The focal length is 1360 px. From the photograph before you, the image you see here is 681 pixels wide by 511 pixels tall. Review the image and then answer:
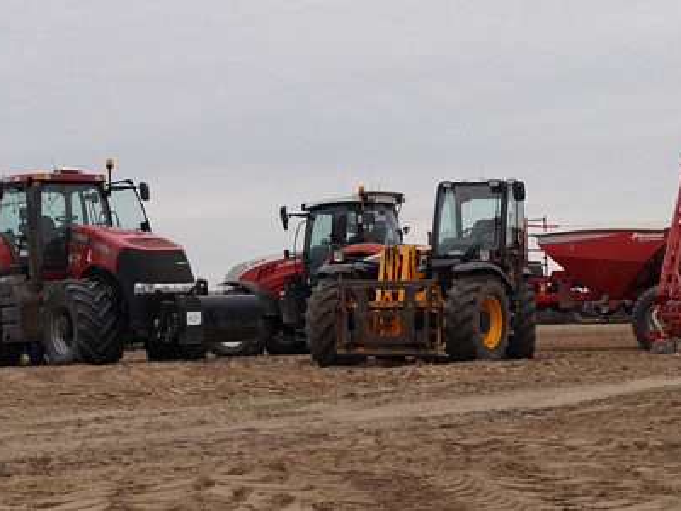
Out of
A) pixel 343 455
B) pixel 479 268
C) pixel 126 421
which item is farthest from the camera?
pixel 479 268

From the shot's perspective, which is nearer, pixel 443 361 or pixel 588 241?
pixel 443 361

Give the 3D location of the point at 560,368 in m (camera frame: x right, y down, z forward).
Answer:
(2.60, 1.33, 16.08)

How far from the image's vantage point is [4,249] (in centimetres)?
1882

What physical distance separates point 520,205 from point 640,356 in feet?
9.14

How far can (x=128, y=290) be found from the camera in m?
17.6

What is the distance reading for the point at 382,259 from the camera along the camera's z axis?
17597mm

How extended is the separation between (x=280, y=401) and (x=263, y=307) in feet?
25.0

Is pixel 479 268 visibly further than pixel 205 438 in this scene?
Yes

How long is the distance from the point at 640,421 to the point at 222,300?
911 centimetres

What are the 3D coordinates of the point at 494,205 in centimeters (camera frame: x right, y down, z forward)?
(204, -66, 1803)

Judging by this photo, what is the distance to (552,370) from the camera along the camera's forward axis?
15.8 m

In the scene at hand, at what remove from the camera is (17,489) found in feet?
23.6

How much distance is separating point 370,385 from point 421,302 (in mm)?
2795

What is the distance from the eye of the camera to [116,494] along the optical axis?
270 inches

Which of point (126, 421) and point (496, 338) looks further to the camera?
point (496, 338)

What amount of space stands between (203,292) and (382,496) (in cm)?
1191

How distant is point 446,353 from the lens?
1760 centimetres

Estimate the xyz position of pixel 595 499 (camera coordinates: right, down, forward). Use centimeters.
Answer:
(124, 119, 665)

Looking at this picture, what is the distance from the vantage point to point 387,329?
676 inches

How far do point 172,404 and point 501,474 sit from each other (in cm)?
595

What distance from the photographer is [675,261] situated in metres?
21.3

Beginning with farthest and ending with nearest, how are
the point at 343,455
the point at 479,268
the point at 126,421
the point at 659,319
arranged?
the point at 659,319 → the point at 479,268 → the point at 126,421 → the point at 343,455
